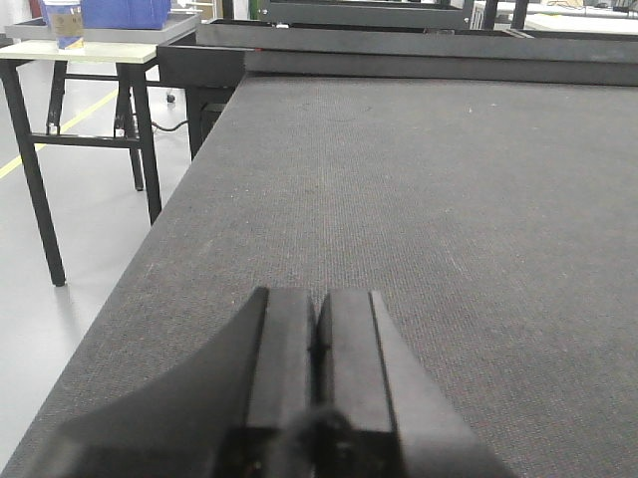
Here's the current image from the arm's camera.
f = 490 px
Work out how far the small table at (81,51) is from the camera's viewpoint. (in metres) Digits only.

1.502

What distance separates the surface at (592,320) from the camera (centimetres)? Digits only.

31.7

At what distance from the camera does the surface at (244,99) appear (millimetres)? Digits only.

839

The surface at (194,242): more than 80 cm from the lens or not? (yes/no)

No.

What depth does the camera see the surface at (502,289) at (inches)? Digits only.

13.6

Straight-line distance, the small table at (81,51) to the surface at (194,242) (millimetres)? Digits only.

1362

